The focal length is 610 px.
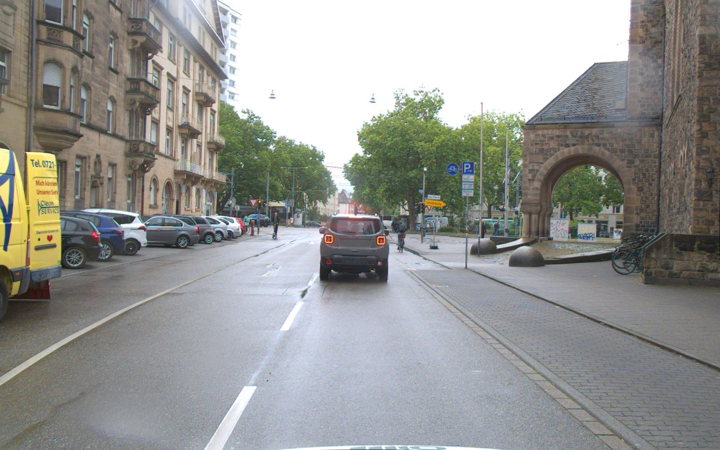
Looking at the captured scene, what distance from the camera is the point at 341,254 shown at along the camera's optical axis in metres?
15.0

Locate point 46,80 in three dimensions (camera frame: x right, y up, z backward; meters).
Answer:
(-14.33, 6.00, -27.16)

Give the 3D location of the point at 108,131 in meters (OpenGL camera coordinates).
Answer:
(-15.22, 5.07, -35.87)

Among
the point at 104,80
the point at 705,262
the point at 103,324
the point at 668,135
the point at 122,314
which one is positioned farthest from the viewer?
the point at 104,80

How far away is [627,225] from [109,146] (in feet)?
95.9

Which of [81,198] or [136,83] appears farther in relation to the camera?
[136,83]

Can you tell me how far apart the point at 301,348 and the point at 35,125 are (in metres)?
24.4

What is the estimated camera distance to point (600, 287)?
13993 mm

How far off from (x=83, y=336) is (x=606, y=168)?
1428 inches

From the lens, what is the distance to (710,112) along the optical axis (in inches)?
661

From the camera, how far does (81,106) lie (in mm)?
32432

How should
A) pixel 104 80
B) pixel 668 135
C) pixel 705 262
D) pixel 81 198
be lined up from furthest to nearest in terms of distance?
pixel 104 80, pixel 81 198, pixel 668 135, pixel 705 262

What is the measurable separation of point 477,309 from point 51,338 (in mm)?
6667

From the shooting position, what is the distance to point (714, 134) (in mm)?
16726

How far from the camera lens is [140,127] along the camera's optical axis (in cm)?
4010

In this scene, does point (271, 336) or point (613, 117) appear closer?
point (271, 336)

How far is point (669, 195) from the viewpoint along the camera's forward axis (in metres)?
26.2

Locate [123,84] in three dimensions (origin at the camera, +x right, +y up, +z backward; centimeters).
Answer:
(-1477, 792, -3684)

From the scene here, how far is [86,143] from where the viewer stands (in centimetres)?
3200

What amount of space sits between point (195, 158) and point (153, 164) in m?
14.3

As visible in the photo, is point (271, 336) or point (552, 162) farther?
point (552, 162)

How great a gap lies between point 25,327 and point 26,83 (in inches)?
842

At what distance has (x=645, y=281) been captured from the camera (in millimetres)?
15530
